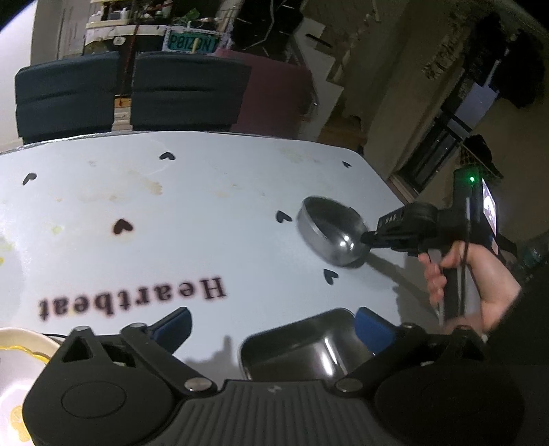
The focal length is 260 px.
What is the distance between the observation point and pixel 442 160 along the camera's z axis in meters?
2.05

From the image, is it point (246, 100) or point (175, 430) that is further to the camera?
point (246, 100)

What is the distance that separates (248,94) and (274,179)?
4.866 feet

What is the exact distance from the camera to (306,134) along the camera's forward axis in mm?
2366

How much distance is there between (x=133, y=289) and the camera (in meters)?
0.24

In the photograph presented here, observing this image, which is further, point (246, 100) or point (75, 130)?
point (246, 100)

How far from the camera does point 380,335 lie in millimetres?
100

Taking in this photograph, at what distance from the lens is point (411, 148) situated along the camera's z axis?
7.497 feet

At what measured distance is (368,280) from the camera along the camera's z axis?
370 mm

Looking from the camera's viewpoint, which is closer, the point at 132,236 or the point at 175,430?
the point at 175,430

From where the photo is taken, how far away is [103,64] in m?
0.45

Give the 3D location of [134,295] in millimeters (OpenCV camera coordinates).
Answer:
(-146, 48, 237)

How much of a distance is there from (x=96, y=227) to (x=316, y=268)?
0.973ft

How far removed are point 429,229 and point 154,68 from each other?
77.8cm

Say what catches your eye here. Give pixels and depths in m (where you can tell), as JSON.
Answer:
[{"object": "white table", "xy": [206, 206], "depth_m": 0.349}, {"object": "square steel dish", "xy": [309, 347], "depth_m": 0.272}, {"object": "maroon seat", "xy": [278, 93], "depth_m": 1.669}, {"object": "small round steel bowl", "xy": [331, 235]}]

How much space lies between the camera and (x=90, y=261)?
236mm

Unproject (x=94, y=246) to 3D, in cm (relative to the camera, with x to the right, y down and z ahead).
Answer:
(-21.2, -0.4, 24.9)

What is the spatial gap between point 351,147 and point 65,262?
301.6 centimetres
